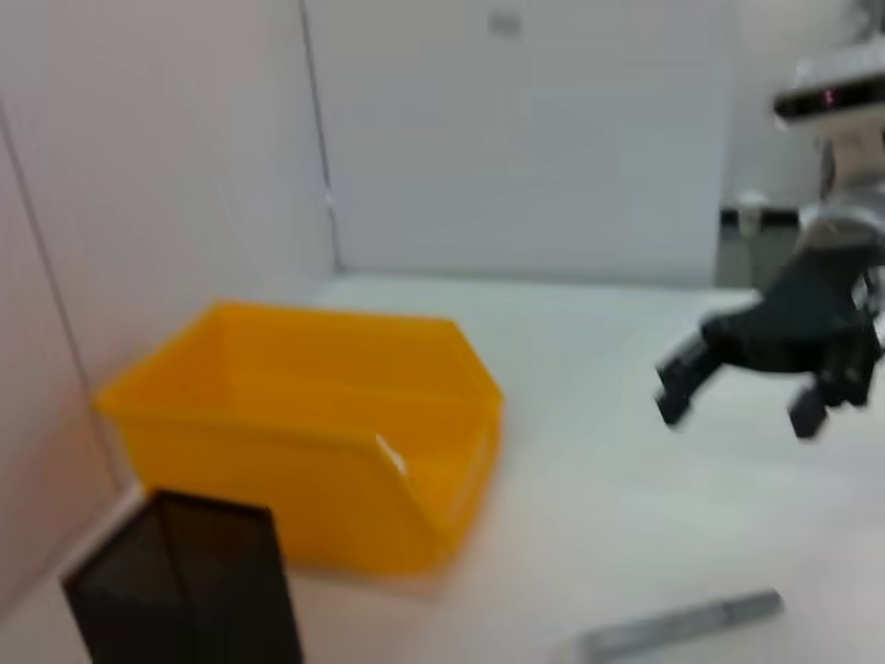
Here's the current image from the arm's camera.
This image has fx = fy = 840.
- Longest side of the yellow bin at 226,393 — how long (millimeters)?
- 243 millimeters
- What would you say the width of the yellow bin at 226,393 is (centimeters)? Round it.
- 17 centimeters
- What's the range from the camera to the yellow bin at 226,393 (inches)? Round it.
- 25 inches
